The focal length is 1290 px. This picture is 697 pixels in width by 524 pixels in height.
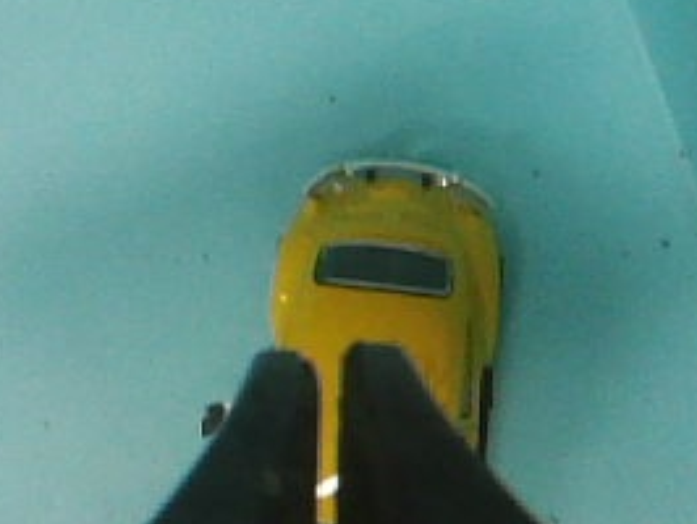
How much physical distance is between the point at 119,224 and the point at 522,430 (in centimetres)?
9.4

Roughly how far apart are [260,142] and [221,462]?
0.184 m

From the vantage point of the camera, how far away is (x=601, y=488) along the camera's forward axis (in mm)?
265

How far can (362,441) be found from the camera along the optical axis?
97 millimetres

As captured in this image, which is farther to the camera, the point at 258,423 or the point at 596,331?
the point at 596,331

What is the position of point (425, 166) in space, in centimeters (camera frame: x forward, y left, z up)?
(26.4, -1.6, 2.0)

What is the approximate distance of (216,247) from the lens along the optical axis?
271 mm

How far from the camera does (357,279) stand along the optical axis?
241 millimetres

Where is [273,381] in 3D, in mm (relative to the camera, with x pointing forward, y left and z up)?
(106, 6, -10)

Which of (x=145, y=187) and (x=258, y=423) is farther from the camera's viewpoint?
(x=145, y=187)

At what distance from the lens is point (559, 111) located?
0.269 metres

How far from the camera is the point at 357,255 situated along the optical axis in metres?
0.243

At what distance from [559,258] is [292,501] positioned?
0.187 m

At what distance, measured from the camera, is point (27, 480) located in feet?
0.888

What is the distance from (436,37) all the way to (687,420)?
9.3 centimetres

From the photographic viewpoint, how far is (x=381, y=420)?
9.9cm

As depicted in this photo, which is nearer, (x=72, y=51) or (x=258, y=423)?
(x=258, y=423)

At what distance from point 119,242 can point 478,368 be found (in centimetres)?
8.0

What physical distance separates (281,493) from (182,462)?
186 mm

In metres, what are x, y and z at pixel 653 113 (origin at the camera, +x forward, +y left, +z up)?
(0.267, -0.063, 0.031)

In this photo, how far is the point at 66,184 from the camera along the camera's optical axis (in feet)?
0.898
